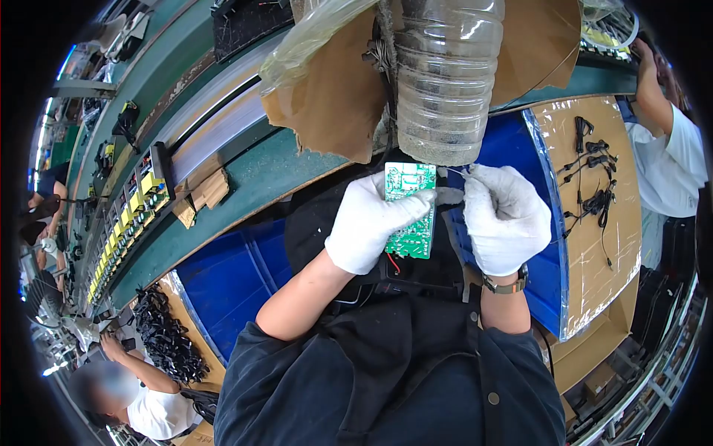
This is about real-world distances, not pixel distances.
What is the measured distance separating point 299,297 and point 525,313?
338 mm

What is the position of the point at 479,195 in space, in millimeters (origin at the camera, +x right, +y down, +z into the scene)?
(83, -31, 152)

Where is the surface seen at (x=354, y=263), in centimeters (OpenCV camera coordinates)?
(-1.2, 2.5, 21.6)

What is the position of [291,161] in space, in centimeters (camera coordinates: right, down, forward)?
(-9.7, -9.8, 26.9)

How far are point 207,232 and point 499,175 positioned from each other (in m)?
0.382

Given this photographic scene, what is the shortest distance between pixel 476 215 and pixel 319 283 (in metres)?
0.183

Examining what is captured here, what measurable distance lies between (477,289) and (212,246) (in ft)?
2.017

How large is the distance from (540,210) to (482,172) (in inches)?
2.15

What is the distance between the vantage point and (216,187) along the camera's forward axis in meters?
0.265

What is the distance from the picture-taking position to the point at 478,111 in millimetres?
108

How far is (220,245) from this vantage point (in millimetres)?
536

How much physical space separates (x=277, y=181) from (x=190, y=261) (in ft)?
1.140

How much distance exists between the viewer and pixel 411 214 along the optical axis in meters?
0.178

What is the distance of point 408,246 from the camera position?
209 millimetres

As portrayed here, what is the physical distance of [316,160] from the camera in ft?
0.877

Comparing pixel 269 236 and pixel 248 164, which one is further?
pixel 269 236

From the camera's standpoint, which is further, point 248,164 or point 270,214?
point 270,214

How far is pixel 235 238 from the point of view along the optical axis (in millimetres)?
615

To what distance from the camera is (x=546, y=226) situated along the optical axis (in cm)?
13.8

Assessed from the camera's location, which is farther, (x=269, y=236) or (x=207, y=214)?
(x=269, y=236)

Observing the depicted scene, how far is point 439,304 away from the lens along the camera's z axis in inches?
12.03
